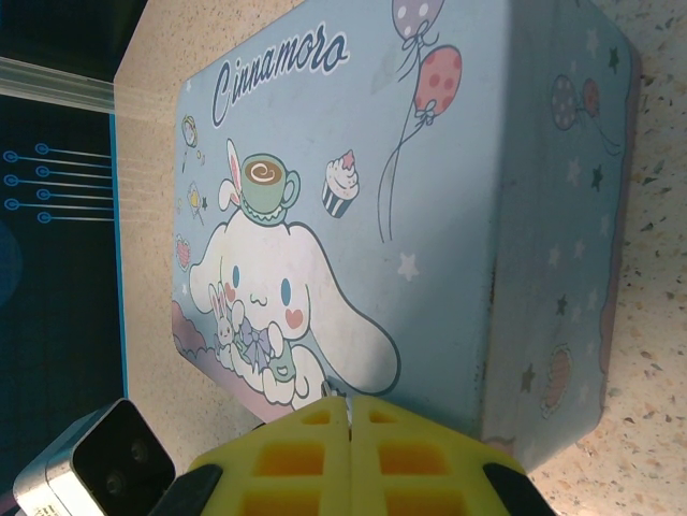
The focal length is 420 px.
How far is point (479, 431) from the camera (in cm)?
7.8
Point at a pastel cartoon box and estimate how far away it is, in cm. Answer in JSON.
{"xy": [429, 214], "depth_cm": 8.3}
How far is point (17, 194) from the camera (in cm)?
62.8
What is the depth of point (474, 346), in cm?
7.7
